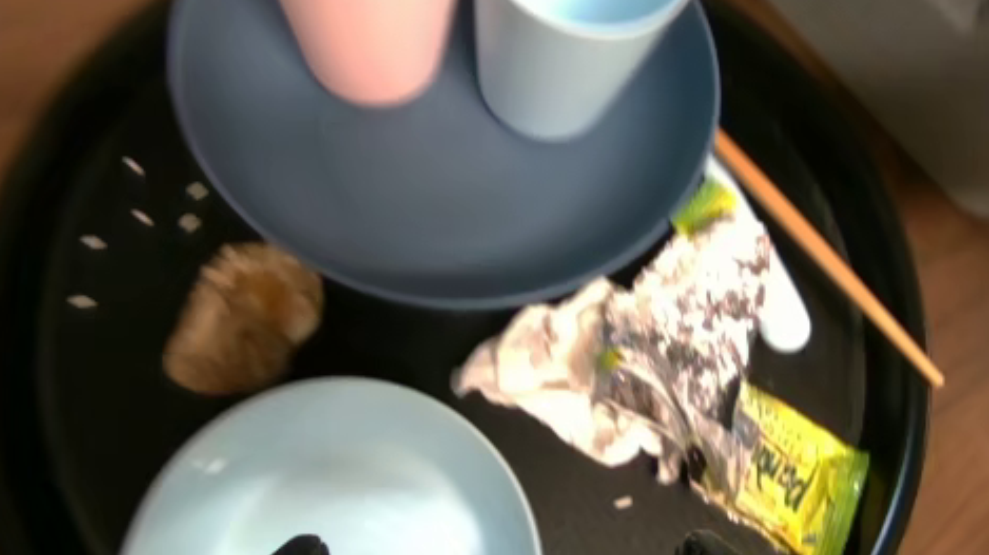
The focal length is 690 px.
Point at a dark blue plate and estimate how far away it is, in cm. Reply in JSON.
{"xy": [441, 212], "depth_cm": 27.8}
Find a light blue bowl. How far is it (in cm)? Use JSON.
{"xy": [342, 461], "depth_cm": 23.3}
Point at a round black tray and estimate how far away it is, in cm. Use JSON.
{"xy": [81, 418], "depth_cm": 24.0}
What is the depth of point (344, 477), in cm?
23.5
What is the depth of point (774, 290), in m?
0.28
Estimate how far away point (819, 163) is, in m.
0.31
